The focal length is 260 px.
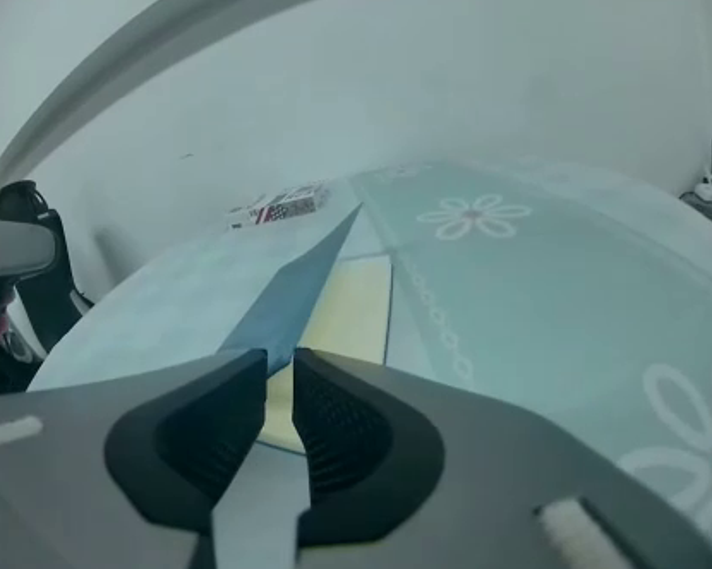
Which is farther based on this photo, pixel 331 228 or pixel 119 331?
pixel 331 228

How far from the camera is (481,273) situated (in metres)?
0.261

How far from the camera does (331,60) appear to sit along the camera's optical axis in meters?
0.609

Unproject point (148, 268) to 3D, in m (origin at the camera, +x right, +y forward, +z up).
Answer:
(-0.468, 0.472, 0.018)

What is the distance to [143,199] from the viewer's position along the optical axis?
2.691ft

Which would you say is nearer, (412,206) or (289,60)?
(412,206)

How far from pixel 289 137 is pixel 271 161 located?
10.3cm

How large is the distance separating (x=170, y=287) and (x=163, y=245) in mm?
807

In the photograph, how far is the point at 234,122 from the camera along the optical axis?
69.0cm

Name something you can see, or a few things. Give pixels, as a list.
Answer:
- blue cover (292, 276)

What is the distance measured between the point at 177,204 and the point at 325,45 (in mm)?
823

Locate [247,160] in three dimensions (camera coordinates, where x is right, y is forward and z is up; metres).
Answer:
(-0.362, 0.766, 0.426)

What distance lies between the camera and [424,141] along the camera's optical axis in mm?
760

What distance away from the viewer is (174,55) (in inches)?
20.78

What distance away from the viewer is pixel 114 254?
97.0cm

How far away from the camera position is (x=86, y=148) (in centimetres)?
66.0

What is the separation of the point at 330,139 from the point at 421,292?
2.250ft
